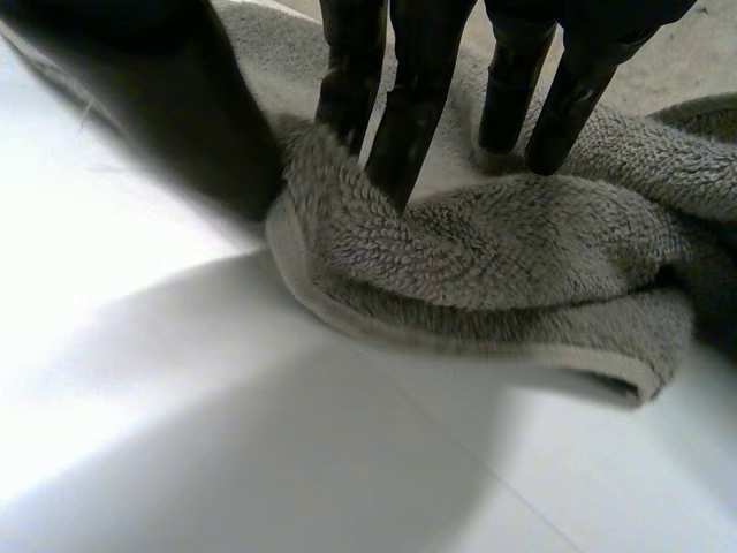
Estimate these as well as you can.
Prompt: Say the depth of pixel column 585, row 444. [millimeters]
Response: roughly 122mm

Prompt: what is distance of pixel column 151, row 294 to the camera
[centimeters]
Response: roughly 11.8cm

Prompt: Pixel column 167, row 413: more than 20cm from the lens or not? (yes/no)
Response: no

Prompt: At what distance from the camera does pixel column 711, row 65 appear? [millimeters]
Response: roughly 471mm

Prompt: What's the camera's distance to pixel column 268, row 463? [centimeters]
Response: roughly 9.3cm

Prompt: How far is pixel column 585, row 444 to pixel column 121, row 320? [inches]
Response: roughly 4.9in

